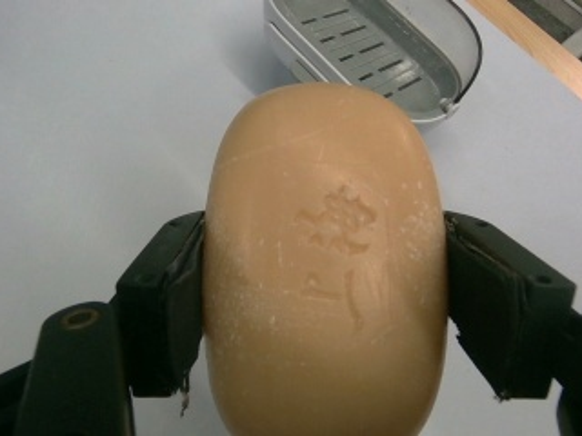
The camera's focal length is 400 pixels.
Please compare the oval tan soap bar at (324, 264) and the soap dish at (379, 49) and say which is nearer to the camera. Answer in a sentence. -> Of the two, the oval tan soap bar at (324, 264) and the soap dish at (379, 49), the one nearest the camera is the oval tan soap bar.
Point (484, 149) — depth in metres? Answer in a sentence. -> The camera is separated from point (484, 149) by 0.260 m.
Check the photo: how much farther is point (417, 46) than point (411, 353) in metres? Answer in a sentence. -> Point (417, 46) is more remote from the camera than point (411, 353) by 0.162 m.
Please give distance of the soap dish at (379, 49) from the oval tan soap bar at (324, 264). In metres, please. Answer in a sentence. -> The 3D distance between the soap dish at (379, 49) and the oval tan soap bar at (324, 264) comes to 0.198 m.
